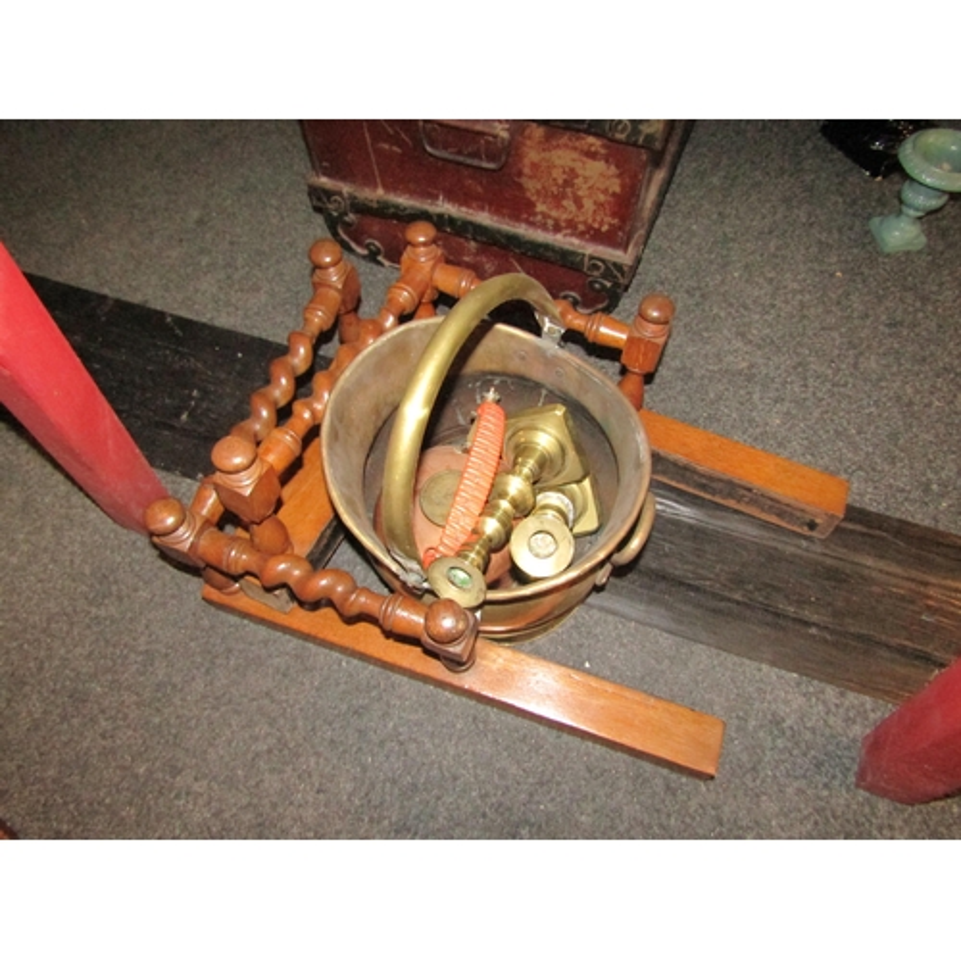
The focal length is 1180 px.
Looking at pixel (735, 750) and the turned wooden spindle at (314, 583), the camera sits closer to the turned wooden spindle at (314, 583).
From the lens, the wooden plank at (519, 689) is about 45.3 in away.
The brass scuttle handle is at a depth of 33.2 in.
From where the picture was taken, pixel (927, 148) is about 58.3 in away.
Relative to the camera, pixel (554, 710) sits at a depth of 45.1 in.
Measured from the camera, pixel (575, 168) is 50.1 in away.
Measured in 3D, the distance from pixel (575, 168) to the brass scuttle handle at (427, 396) is 20.8 in.
